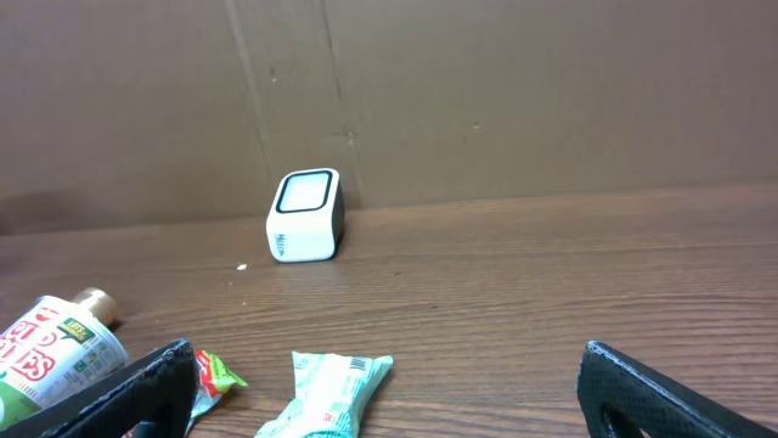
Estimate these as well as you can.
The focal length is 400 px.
finger-to-teal packet gap (inches)	8
measured fingertip distance to the barcode at (358, 363) (inches)	9
